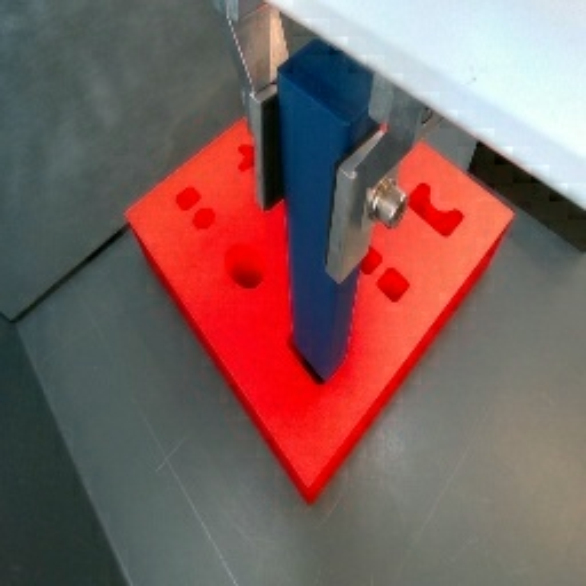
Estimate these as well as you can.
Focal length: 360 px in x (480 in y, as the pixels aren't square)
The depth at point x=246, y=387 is 9.3 inches.
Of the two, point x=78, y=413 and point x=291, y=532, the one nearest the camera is point x=291, y=532.
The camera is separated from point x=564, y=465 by 9.9 inches.
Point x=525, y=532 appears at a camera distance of 9.3 inches.
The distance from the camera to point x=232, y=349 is 9.8 inches.
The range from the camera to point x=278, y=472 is 10.3 inches.
